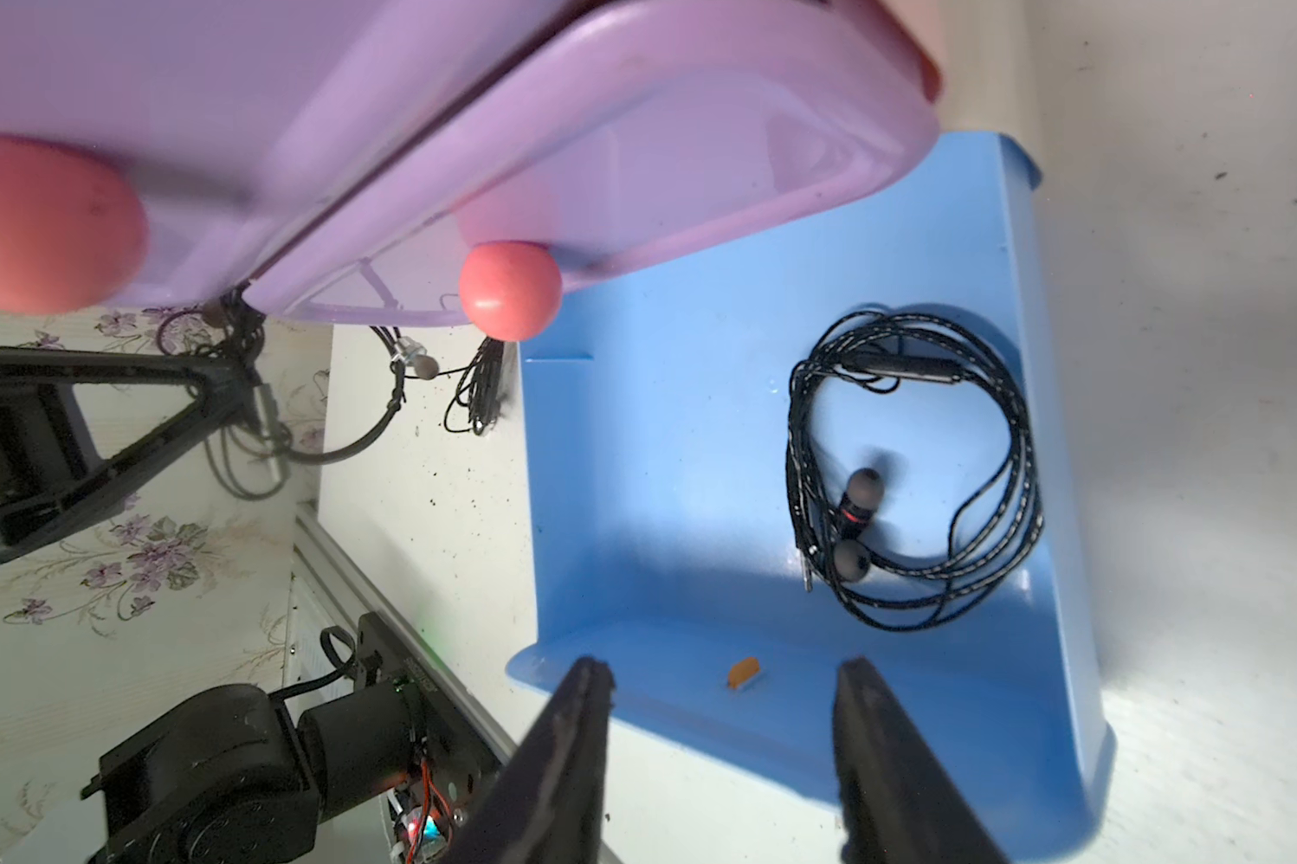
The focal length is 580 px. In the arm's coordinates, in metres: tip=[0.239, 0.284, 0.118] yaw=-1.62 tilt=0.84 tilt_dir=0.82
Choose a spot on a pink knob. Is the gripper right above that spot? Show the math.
Pink knob: pixel (510, 272)
Spot straight below the gripper: (712, 690)
Offset right in the image ≈ -0.058 m
Offset up in the image ≈ 0.070 m
Image right, in the arm's axes = (cos(yaw), sin(yaw)) = (cos(-1.62), sin(-1.62)) = (-0.049, -0.999)
Image up, in the arm's axes = (-sin(yaw), cos(yaw)) = (0.999, -0.049)
Move = offset right * image right + offset up * image up = -0.058 * (-0.049, -0.999) + 0.070 * (0.999, -0.049) = (0.073, 0.055) m
Target = tip + move = (0.239, 0.284) + (0.073, 0.055) = (0.312, 0.339) m
Distance to move = sqrt(0.073^2 + 0.055^2) = 0.091 m
Lined up (within 0.02 m)? 0.091 >= 0.02, so no
